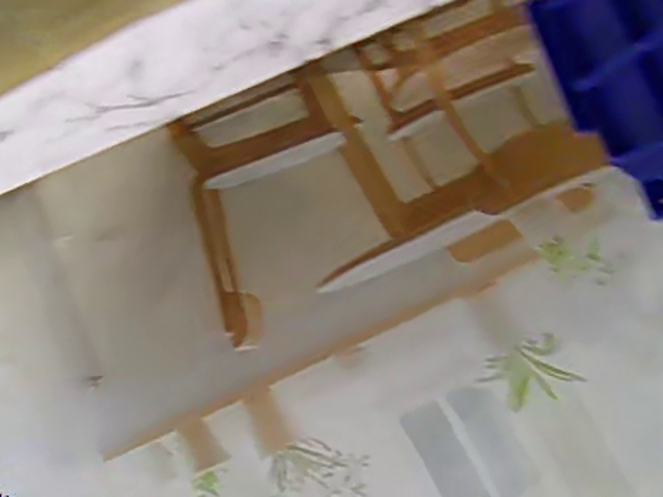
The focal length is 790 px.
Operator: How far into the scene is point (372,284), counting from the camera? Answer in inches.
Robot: 27.4 inches
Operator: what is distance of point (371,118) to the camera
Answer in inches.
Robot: 29.1 inches
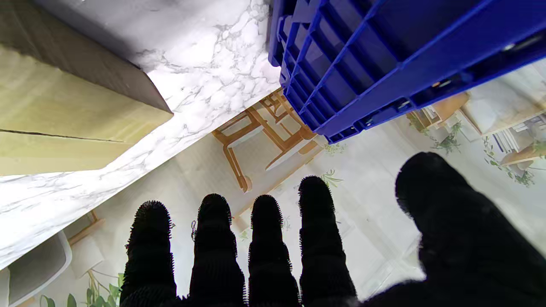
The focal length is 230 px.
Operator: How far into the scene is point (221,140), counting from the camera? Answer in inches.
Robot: 27.6 inches
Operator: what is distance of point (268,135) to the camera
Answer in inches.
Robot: 28.4 inches
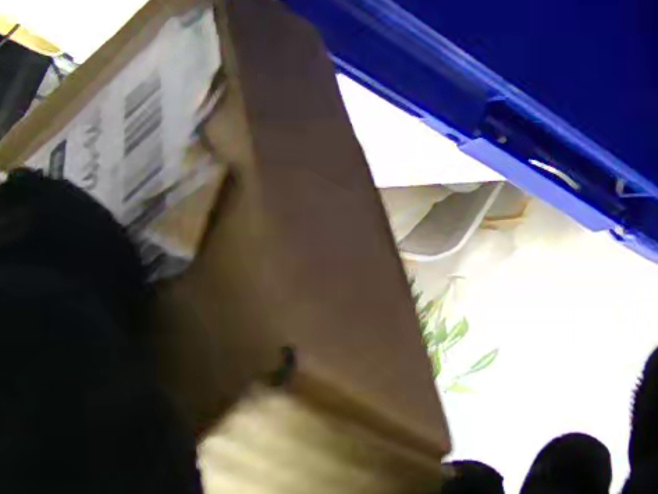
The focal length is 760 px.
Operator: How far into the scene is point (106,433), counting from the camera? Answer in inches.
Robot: 2.7 inches
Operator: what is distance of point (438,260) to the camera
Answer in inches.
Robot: 34.9 inches
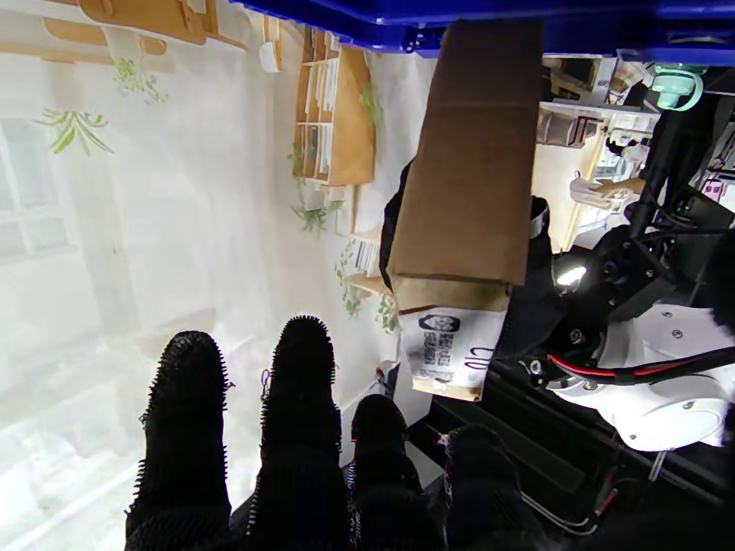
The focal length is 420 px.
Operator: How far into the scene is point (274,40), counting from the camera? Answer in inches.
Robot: 30.1 inches
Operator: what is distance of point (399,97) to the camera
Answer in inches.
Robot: 44.5 inches
